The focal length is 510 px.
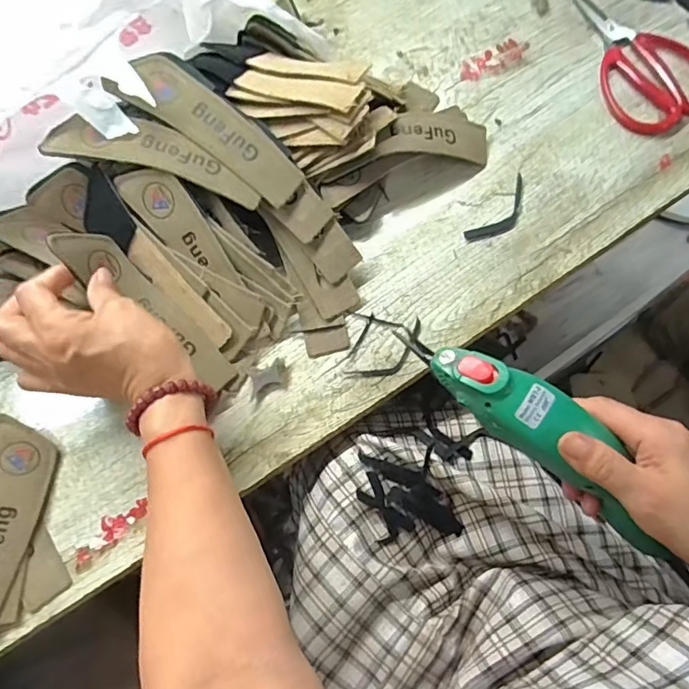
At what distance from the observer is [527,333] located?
3.217 feet

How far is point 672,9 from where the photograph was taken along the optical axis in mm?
519

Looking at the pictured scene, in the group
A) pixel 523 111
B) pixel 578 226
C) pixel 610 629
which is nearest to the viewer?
pixel 610 629

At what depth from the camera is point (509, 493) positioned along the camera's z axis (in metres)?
0.415

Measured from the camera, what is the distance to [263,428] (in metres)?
0.410

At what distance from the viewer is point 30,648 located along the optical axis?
637 millimetres

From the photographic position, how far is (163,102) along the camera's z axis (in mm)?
429

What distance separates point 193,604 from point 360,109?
0.368 meters

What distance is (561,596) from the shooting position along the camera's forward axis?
1.109 feet

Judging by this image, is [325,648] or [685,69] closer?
[325,648]

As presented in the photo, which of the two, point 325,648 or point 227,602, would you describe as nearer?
point 227,602

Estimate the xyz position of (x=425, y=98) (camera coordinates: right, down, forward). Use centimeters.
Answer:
(7.9, -22.9, 51.0)

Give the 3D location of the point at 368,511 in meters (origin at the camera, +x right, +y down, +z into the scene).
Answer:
(0.020, 0.131, 0.387)

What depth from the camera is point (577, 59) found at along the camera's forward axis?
51.3 centimetres

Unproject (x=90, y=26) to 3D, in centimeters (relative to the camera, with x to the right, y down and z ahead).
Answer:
(-18.1, -22.7, 42.1)

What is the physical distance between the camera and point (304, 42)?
487mm

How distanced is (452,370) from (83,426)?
0.306 m

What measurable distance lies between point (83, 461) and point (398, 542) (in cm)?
25.6

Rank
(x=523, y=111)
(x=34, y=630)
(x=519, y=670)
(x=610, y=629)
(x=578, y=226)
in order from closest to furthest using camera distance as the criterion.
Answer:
(x=610, y=629), (x=519, y=670), (x=34, y=630), (x=578, y=226), (x=523, y=111)

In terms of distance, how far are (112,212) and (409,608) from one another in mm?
382

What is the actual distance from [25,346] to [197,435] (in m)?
0.124

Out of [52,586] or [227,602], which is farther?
[52,586]

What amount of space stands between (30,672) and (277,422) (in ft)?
1.738
